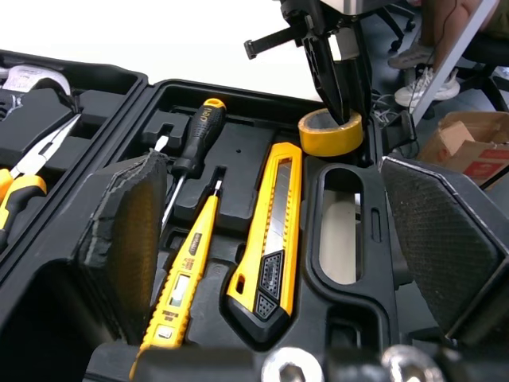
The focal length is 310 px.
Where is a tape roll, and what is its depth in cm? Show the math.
Position in the image: (324, 138)
Endpoints: (299, 132), (362, 132)
Size in the image = 362 - 299 = 63 px
Physical size ~ 4.5 cm
Depth = focal length * physical size / size in the image = 310 * 4.5 / 63 = 22.1 cm
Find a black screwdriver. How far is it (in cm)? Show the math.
Position in the image: (207, 122)
Endpoints: (177, 159), (200, 170)
Size in the image = sqrt((200 - 177)**2 + (170 - 159)**2) = 25 px
Physical size ~ 1.8 cm
Depth = focal length * physical size / size in the image = 310 * 1.8 / 25 = 22.3 cm
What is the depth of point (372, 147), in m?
0.230
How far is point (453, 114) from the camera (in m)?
1.009
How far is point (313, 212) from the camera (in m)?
0.194
